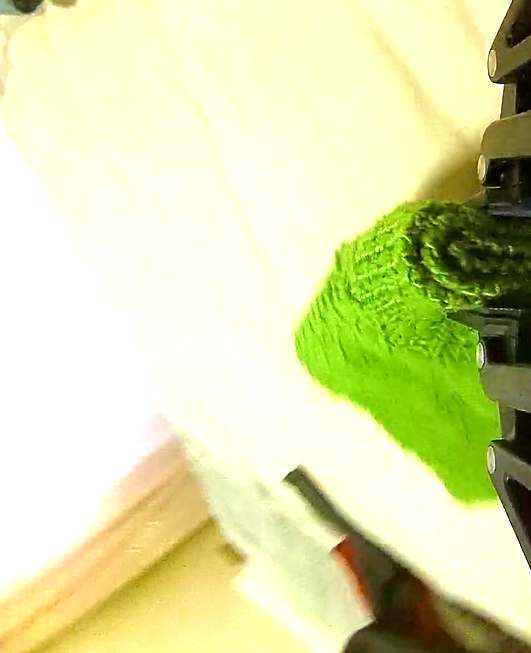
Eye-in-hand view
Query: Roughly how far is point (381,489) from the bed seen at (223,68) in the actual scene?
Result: My estimate is 54.6 centimeters.
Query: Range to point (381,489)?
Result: Roughly 61.4 centimeters from the viewpoint.
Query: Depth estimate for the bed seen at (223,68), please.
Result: It's roughly 34.6 centimeters from the lens.
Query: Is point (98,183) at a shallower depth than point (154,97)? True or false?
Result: False.
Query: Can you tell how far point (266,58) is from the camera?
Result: Approximately 30.1 centimeters.
